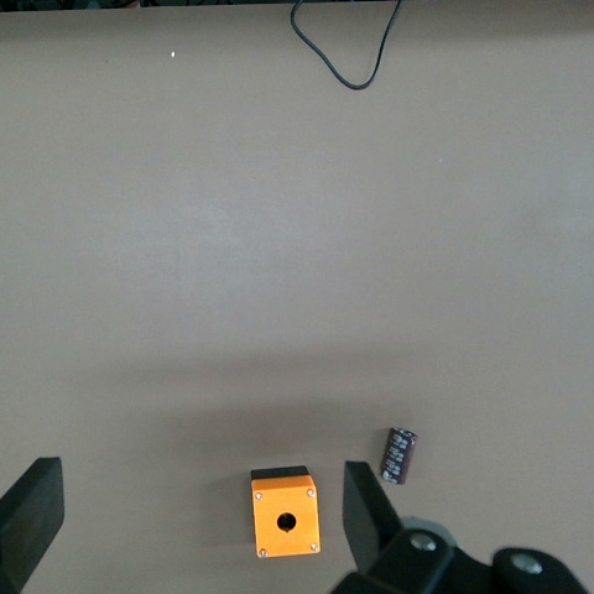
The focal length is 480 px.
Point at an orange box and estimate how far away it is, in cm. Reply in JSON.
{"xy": [284, 491], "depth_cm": 54.1}
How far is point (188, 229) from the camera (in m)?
0.585
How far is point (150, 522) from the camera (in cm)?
59.8
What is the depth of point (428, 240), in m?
0.593
